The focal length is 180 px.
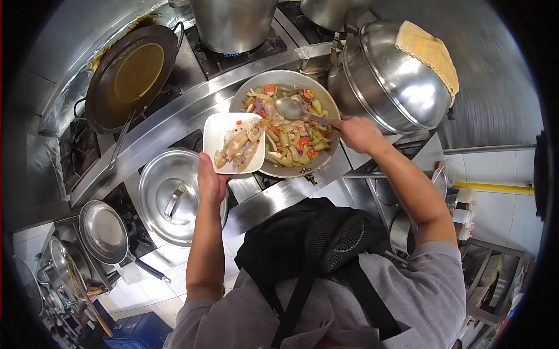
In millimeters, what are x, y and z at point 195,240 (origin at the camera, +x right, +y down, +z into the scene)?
(-184, 147, 365)

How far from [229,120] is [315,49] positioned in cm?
44.0

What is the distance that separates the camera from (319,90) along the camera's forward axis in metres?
0.564

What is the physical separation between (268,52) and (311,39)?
199mm

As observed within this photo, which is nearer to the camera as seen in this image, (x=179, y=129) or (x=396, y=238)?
(x=179, y=129)

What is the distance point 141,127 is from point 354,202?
4.674ft

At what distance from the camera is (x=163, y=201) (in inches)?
20.71

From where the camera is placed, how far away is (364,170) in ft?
3.952

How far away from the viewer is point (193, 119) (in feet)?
1.921

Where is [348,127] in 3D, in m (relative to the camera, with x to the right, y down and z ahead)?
(0.163, -0.110, 0.364)

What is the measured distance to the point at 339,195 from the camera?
4.654ft

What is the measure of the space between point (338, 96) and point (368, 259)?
0.545 m

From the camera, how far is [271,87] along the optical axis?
56.6 centimetres

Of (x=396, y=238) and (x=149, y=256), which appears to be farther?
(x=396, y=238)

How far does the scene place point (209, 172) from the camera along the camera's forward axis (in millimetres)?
378

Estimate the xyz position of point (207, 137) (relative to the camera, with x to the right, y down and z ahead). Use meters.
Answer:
(-0.166, -0.094, 0.404)

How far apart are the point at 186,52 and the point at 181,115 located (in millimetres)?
246

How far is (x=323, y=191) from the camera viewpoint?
4.681ft

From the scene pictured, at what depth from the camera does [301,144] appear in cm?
56.9

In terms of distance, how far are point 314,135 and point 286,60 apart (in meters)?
0.289
